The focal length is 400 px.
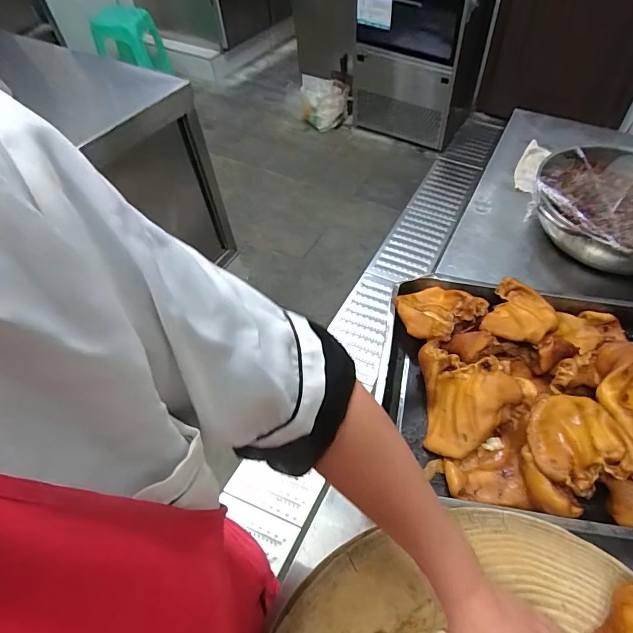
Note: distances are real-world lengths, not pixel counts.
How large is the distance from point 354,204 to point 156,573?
90.89 inches

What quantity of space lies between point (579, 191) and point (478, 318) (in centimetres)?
44.9

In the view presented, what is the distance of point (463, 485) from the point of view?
0.475 metres

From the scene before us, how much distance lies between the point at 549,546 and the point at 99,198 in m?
0.480

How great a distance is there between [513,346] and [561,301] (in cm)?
15.4

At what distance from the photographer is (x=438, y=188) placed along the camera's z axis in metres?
2.358

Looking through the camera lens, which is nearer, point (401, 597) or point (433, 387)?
point (401, 597)

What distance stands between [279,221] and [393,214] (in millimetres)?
652

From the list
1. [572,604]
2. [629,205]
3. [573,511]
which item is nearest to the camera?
[572,604]

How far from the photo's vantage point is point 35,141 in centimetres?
17.7

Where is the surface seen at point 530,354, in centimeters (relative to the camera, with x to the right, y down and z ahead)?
(34.0, 6.0, 58.2)

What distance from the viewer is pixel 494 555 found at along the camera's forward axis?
0.371 metres

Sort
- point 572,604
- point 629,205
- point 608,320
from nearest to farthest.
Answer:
point 572,604 < point 608,320 < point 629,205

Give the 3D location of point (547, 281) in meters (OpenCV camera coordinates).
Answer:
(0.466, -0.069, 0.756)

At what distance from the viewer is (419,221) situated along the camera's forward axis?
86.09 inches

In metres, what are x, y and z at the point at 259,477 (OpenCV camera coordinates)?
(-0.178, 0.548, 1.330)

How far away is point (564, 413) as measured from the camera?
45.1cm

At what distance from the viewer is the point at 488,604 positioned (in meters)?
0.285

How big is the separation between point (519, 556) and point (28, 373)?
17.39 inches

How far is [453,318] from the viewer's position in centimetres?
62.6

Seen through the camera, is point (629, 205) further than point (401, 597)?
Yes

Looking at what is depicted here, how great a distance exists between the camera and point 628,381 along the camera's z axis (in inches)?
18.66

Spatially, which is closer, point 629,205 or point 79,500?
point 79,500
